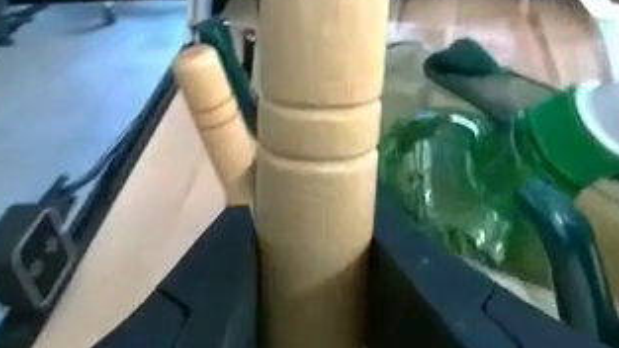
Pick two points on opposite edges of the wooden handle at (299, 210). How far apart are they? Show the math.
True size ≈ 1.7 cm
Edge pixels: (253, 209), (372, 214)
Size in pixels = √((372 − 253)² + (214 − 209)²) = 119 px
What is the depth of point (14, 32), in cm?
275.2
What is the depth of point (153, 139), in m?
0.51
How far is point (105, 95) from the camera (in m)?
2.20
